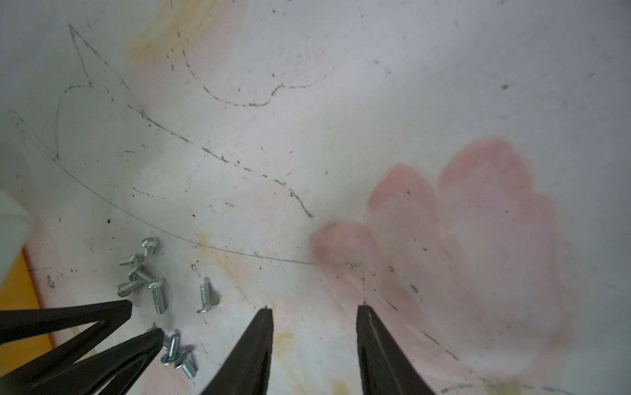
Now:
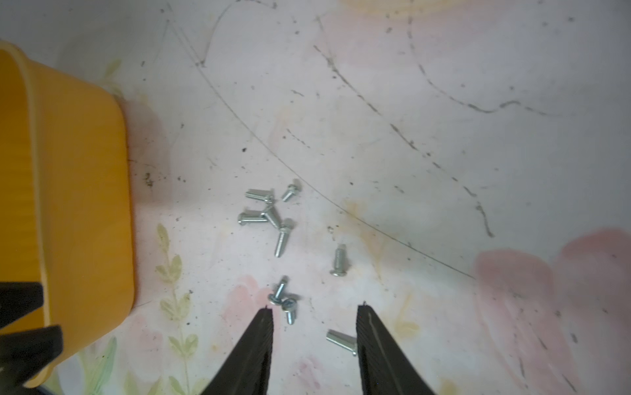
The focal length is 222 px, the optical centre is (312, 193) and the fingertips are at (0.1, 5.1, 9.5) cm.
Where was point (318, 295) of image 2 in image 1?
[207, 337]
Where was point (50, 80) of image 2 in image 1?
out of view
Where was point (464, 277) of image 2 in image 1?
[307, 267]
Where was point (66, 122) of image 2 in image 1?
out of view
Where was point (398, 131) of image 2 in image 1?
[209, 151]
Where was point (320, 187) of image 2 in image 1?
[173, 229]
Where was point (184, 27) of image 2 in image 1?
[36, 131]
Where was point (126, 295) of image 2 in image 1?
out of view
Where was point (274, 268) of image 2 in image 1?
[166, 326]
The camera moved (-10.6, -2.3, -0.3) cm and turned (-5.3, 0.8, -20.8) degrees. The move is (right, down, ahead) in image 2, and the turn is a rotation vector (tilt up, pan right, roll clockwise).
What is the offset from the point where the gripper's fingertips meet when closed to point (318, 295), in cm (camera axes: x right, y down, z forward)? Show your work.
In image 1: (207, 337)
Lens distortion: small
With the camera's turn undone = (207, 337) rotated by (5.3, -0.8, 20.8) degrees = (169, 266)
Disparity in x = 169 - 318 = -149 px
Pixels from centre = 169 - 312 = -143 px
Depth = (focal length * move right - pixels from centre * move ahead) / disparity = (222 * (-10.6) - (-143) * (-0.3)) / (-149) = (-2353.2 - 42.9) / (-149) = -2396.1 / (-149) = 16.1 cm
Right of the camera ~ 0.5 cm
Down from the camera ~ 6.8 cm
Offset = (right, down, depth) - fingertips = (0.5, 6.8, 16.1) - (0.1, 5.1, 9.5) = (0.4, 1.7, 6.6) cm
Between the fingers? no
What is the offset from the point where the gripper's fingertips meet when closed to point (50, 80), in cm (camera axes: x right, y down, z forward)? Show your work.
In image 1: out of view, so can't triangulate
Estimated depth ~ 16.2 cm
Right of the camera ~ -19.3 cm
Down from the camera ~ -7.7 cm
Offset = (right, down, depth) - fingertips = (-19.3, -7.7, 16.2) - (0.1, 5.1, 9.5) = (-19.4, -12.8, 6.7) cm
Between the fingers? no
